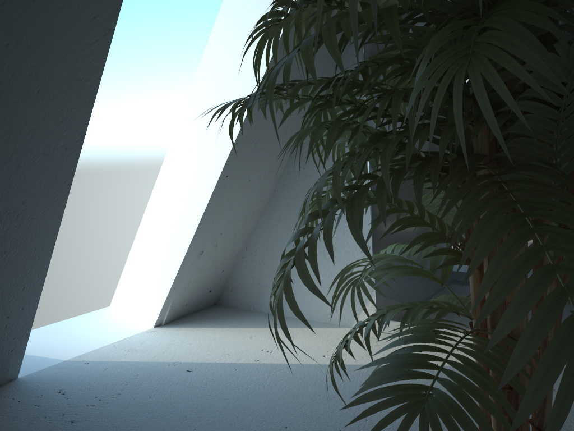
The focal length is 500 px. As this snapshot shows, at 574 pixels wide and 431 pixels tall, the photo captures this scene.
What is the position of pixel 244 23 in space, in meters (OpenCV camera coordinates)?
(-0.16, -0.73, 1.91)

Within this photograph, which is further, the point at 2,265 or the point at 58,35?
the point at 2,265

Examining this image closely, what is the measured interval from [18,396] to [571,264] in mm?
1937

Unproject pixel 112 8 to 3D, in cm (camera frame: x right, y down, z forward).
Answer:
(-45, -54, 129)

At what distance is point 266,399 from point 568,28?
1418mm

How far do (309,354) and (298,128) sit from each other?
1.00 meters

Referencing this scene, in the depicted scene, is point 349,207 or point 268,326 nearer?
point 349,207

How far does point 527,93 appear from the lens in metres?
0.53

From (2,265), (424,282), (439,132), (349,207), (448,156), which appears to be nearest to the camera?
(349,207)

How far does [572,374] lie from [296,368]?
158 cm

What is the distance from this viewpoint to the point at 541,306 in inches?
16.8

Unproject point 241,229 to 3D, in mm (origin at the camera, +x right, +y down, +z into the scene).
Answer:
(-228, 72, 2512)

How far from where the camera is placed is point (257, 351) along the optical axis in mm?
2094

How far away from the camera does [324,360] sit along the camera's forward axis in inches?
76.6

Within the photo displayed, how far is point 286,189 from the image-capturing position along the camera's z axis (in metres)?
2.44

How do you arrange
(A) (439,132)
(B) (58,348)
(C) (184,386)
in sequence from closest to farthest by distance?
(A) (439,132), (C) (184,386), (B) (58,348)

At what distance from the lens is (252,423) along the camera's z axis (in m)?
1.51

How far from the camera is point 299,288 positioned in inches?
97.1

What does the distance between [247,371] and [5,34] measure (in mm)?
1350

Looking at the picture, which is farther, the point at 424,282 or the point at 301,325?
the point at 301,325

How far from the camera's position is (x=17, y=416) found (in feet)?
5.45

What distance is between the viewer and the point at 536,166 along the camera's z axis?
1.96 feet

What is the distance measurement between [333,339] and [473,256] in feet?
5.72
